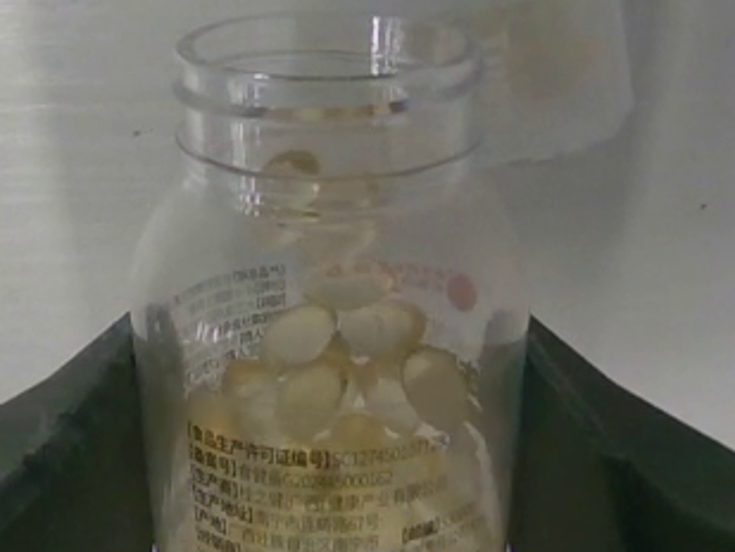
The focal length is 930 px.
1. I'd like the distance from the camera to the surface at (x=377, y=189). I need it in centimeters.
It's about 10.3 centimeters away.
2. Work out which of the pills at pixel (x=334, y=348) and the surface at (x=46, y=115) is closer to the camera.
Should be the pills at pixel (x=334, y=348).
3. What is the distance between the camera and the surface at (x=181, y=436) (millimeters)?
Estimated at 113 millimeters.
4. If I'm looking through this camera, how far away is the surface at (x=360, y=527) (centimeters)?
That's 11.0 centimeters.
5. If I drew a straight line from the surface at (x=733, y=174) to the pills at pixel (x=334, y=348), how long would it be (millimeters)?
Just about 97 millimeters.
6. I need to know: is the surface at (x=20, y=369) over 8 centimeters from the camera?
Yes.
